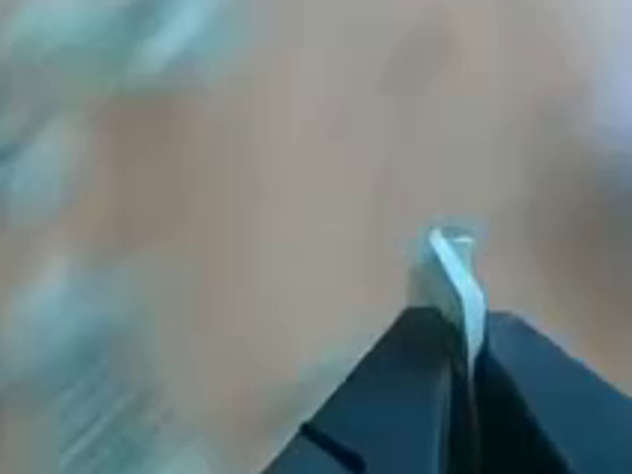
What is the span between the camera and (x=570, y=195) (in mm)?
257

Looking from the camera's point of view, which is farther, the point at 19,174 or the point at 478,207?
the point at 478,207

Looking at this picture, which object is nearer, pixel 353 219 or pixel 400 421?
pixel 400 421

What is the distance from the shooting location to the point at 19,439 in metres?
0.189

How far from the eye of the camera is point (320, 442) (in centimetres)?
7.4

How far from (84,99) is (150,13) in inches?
1.19

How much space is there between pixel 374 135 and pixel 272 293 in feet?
0.178

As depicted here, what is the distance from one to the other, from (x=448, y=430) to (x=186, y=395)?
5.15 inches

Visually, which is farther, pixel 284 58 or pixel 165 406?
pixel 284 58

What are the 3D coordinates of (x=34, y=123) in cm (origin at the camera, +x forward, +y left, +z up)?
(22.2, 6.3, 2.6)

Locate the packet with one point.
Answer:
(454, 287)

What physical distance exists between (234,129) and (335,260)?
0.041 meters

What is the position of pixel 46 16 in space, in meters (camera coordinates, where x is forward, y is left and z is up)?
(0.239, 0.065, 0.054)

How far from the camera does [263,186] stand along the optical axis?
0.761 feet

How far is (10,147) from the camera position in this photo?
21.5cm

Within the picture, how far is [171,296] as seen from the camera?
0.697 ft

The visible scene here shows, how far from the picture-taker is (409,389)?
3.29 inches

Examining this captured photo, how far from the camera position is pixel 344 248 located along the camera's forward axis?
0.230 m
